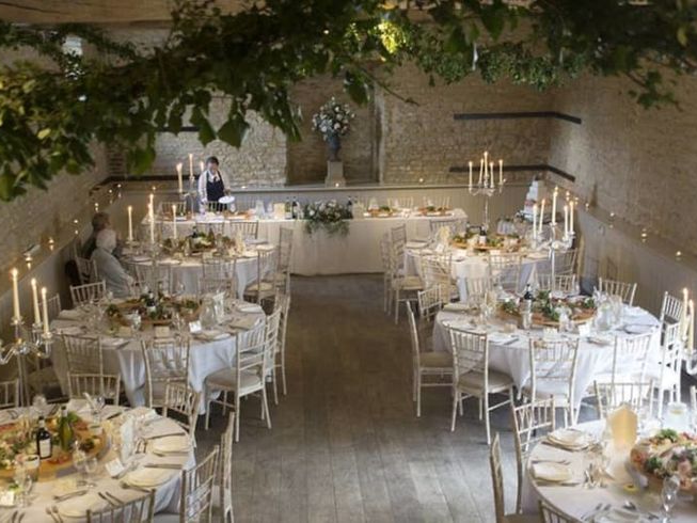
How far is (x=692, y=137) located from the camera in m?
10.6

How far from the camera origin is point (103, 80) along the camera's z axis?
3.21 meters

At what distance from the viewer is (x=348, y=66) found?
3514 mm

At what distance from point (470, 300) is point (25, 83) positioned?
6.47m

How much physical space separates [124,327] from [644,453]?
15.7 feet

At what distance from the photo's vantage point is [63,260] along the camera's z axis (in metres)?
11.8

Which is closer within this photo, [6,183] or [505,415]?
[6,183]

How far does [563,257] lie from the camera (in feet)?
38.6

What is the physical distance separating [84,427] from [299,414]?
305 cm

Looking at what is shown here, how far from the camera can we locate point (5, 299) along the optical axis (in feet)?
30.5

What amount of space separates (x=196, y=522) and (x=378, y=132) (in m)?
12.6

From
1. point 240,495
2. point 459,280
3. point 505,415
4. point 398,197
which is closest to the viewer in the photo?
point 240,495

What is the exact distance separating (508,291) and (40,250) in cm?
571

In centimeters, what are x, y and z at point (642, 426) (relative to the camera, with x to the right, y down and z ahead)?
(193, 109, 605)

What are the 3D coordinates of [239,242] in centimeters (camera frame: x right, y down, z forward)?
(-141, -24, 1189)

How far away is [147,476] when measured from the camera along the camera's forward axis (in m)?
5.43

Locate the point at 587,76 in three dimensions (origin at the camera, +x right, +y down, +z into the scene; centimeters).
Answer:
(375, -290, 1438)

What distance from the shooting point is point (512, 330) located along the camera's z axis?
829cm

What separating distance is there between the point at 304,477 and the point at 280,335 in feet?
10.9

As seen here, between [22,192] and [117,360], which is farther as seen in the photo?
[117,360]

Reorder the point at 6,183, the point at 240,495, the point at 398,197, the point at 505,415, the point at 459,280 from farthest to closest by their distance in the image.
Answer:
1. the point at 398,197
2. the point at 459,280
3. the point at 505,415
4. the point at 240,495
5. the point at 6,183

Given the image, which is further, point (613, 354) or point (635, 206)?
point (635, 206)

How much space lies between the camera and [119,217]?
51.7ft
